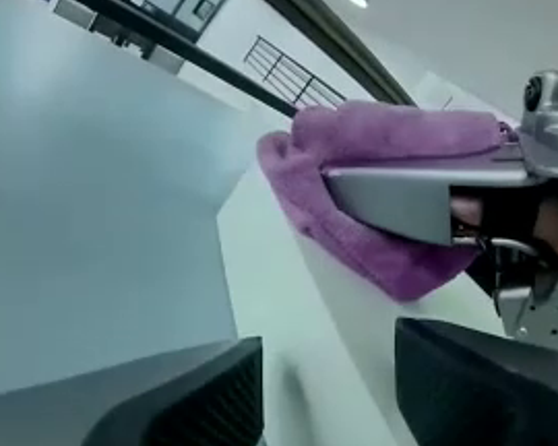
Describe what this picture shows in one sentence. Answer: A wrist-level view past two dark gripper fingers shows another silver gripper holding a purple cloth against a pale surface, with a dark railing in the background.
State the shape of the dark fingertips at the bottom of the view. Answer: They are blocky and wedge-like, with flat inner ends.
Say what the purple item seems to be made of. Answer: It seems to be made of soft, fuzzy fabric, like a microfiber towel.
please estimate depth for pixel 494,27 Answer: 304cm
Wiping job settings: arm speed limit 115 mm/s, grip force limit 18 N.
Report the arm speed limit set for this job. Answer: The arm speed limit is 115 mm/s.
